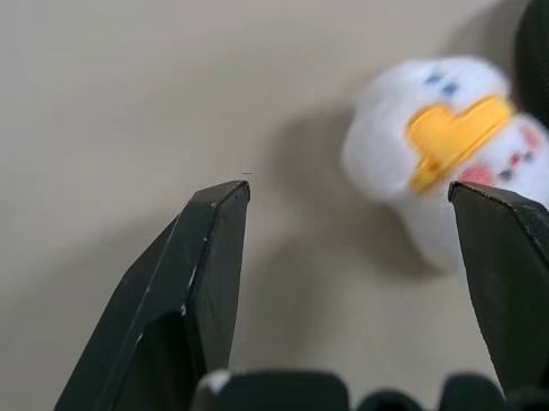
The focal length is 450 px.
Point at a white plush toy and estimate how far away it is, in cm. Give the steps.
Location: (438, 122)
Edges: (393, 208), (515, 111)
Apparent span = sqrt((515 - 393)^2 + (208 - 111)^2) = 156 px
Physical span: about 4.5 cm
Distance = focal length * physical span / apparent span = 450 * 4.5 / 156 = 13.0 cm
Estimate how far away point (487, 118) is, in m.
0.121
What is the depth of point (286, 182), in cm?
14.8
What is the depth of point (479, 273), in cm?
9.4
